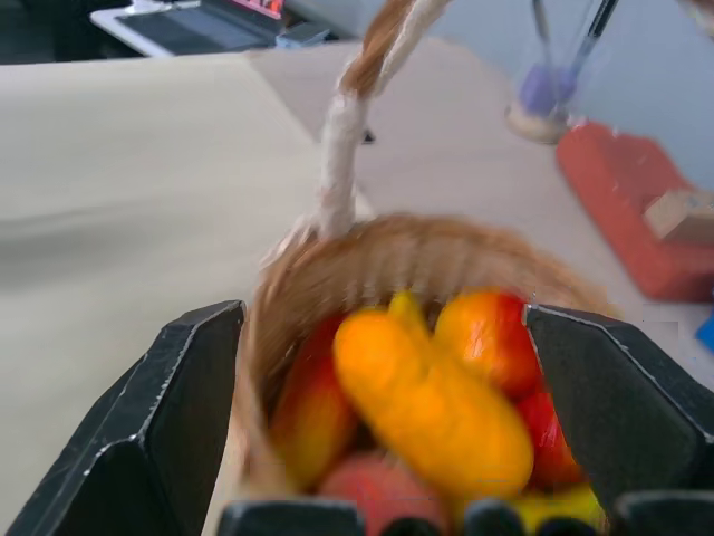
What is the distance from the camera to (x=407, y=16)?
0.463ft

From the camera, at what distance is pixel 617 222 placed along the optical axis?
0.431 m

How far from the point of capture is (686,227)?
390 mm

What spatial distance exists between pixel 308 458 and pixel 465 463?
0.231ft

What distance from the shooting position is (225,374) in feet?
0.287

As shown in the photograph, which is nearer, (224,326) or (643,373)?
(643,373)

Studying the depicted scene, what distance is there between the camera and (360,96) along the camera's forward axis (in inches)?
6.88

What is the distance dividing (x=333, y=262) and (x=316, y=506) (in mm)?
194

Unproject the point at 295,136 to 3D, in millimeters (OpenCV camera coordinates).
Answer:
(-65, -150, 504)

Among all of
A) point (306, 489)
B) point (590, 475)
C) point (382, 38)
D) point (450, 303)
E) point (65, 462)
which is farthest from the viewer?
point (450, 303)

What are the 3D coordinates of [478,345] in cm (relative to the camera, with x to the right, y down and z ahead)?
(7.0, 4.3, 24.7)

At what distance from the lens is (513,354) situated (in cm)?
24.6

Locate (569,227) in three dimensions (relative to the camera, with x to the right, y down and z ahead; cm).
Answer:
(22.8, -4.3, 46.3)

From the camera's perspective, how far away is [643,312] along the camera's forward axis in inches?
15.12

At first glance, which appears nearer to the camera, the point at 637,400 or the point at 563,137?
the point at 637,400

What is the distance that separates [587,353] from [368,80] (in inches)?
5.10

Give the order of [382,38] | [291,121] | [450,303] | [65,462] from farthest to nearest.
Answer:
[291,121] → [450,303] → [382,38] → [65,462]

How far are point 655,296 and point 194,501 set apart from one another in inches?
17.26

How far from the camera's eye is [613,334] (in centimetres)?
7.5

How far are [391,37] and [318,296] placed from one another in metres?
0.141

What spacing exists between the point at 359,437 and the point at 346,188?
0.125 m

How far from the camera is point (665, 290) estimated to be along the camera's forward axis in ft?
1.274

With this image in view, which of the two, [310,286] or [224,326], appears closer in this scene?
[224,326]
